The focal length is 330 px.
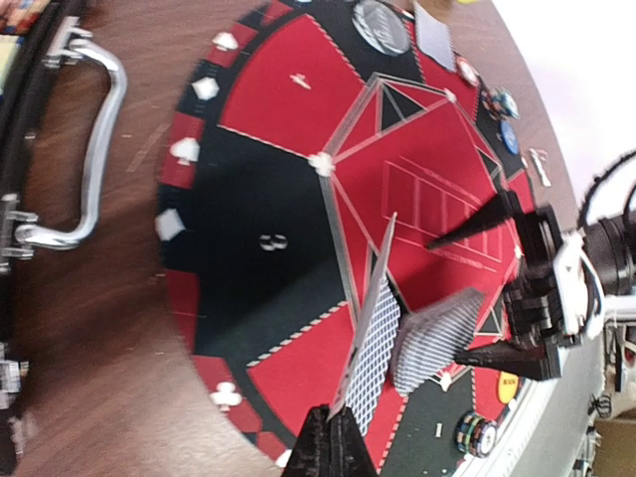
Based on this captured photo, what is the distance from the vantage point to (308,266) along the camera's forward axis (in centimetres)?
19.9

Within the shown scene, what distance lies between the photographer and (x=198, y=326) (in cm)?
15.8

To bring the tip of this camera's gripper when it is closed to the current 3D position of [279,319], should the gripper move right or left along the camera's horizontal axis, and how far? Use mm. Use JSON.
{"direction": "left", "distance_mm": 28}

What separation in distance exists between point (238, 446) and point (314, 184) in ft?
0.537

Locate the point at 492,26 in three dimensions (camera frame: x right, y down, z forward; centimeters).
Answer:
(30.6, -41.4, 47.7)

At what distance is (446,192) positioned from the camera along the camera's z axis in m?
0.290

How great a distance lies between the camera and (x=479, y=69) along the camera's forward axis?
39.0cm

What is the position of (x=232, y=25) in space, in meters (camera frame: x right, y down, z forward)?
(-0.065, -0.151, 0.186)

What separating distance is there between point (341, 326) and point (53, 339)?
6.48 inches

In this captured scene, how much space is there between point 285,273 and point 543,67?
74.1 centimetres

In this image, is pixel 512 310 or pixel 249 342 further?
pixel 249 342

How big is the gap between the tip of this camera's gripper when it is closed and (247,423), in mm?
95

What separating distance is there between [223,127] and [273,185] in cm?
4.5

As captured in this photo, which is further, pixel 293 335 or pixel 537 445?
pixel 537 445

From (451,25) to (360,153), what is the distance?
0.313 m

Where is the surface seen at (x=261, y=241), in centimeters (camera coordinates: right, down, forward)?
(-3.7, -0.4, 18.4)

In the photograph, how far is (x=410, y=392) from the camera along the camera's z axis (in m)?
0.238

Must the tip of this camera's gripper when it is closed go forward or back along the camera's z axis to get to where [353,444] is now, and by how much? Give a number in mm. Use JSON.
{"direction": "back", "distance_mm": 25}

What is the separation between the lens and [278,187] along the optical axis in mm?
193

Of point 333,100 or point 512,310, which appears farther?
point 333,100

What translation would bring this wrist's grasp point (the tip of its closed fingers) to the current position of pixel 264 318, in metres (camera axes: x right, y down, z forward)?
(-0.035, -0.014, 0.086)

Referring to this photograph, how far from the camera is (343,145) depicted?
225 mm

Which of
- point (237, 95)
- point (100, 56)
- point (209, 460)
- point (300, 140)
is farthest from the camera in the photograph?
point (300, 140)

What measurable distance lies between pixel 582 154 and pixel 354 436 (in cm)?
79.1

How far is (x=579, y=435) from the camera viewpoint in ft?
1.818

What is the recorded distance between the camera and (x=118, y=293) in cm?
13.9

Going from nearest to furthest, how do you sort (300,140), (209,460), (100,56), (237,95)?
(100,56) < (209,460) < (237,95) < (300,140)
